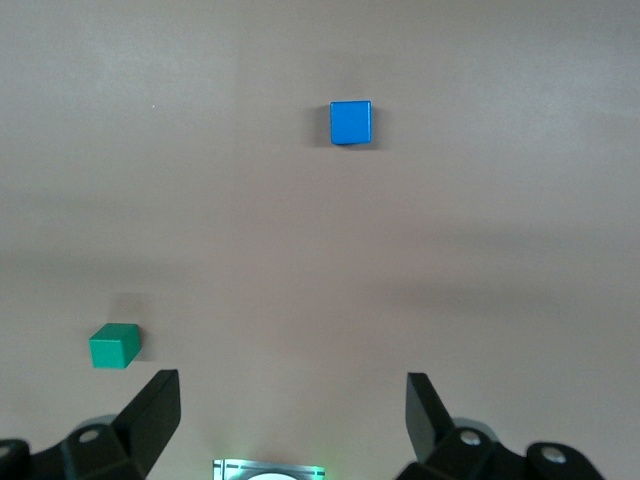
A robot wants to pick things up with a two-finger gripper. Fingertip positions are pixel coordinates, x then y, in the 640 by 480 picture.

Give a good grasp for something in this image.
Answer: [[321, 123], [376, 122]]

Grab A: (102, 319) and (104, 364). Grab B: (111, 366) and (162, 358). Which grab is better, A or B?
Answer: A

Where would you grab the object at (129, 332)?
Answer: [[99, 321], [136, 364]]

